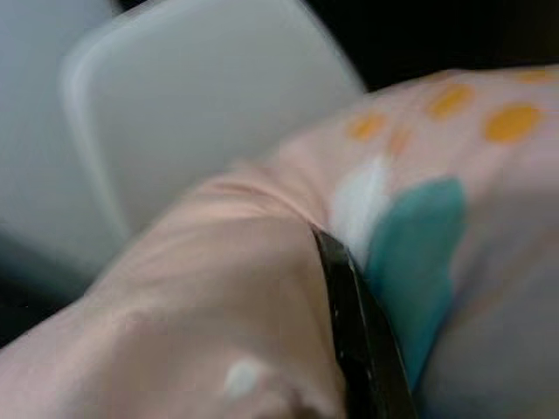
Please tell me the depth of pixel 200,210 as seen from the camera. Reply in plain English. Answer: Pixel 200,210 has a depth from the camera of 0.121 metres.
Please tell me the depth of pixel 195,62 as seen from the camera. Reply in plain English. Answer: Pixel 195,62 has a depth from the camera of 0.376 metres.
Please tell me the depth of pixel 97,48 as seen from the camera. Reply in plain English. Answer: Pixel 97,48 has a depth from the camera of 0.348 metres.
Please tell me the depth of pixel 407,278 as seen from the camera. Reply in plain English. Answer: Pixel 407,278 has a depth from the camera of 0.082 metres.
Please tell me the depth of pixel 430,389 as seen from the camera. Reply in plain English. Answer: Pixel 430,389 has a depth from the camera of 0.072 metres.
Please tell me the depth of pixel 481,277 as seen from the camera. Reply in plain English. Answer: Pixel 481,277 has a depth from the camera of 0.075 metres.
